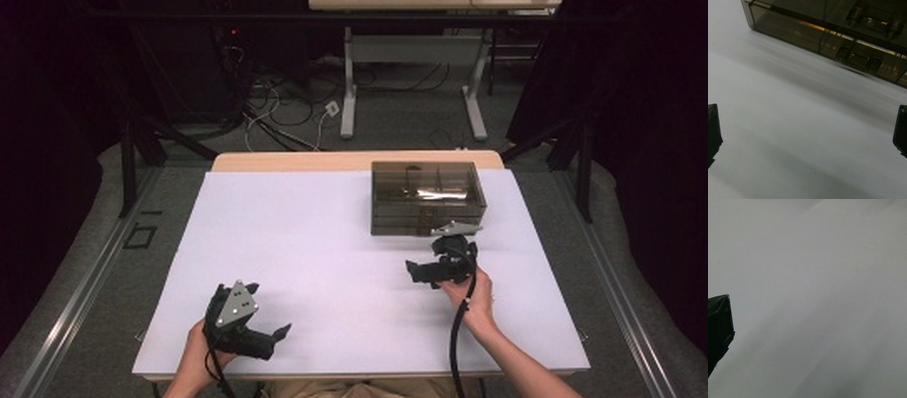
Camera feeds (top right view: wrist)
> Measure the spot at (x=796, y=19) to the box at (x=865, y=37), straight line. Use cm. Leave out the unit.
5.8
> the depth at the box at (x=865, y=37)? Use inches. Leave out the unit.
5.3
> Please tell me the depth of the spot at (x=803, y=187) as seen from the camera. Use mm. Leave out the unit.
121
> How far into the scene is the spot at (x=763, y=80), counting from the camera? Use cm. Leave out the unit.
16.0
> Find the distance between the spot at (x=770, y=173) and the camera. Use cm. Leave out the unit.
12.4
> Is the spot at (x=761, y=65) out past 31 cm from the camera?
nope
